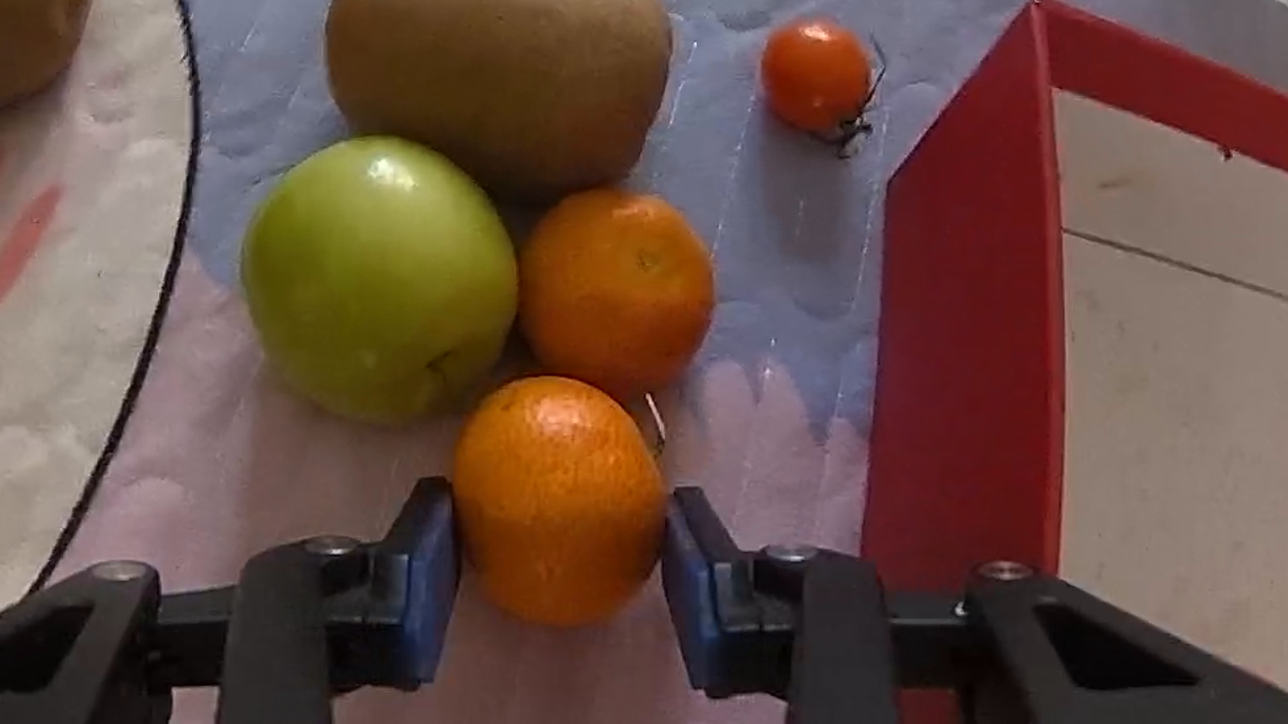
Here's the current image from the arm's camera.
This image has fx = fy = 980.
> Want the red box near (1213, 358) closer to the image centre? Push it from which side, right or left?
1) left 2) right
2
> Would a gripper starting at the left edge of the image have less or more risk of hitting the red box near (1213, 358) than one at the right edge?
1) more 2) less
2
